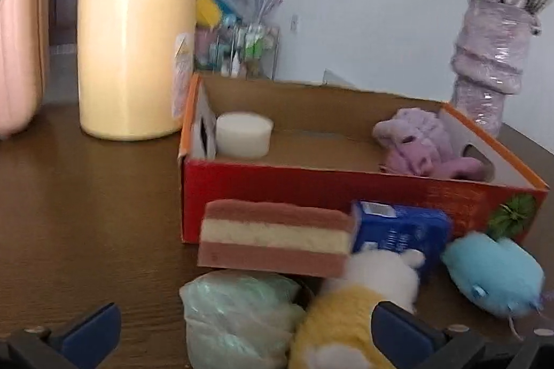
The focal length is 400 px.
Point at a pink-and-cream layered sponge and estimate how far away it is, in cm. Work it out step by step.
Pixel: (277, 239)
Opposite edges: (200, 230), (350, 245)
Span in pixels = √((350 - 200)² + (245 - 230)²) = 151 px
Actual span ≈ 7.1 cm
Distance from the camera = focal length · actual span / span in pixels = 400 · 7.1 / 151 = 18.8 cm
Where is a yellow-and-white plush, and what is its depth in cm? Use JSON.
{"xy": [342, 339], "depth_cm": 16.5}
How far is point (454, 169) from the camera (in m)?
0.336
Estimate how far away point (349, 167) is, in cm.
42.9
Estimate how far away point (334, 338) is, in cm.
16.7
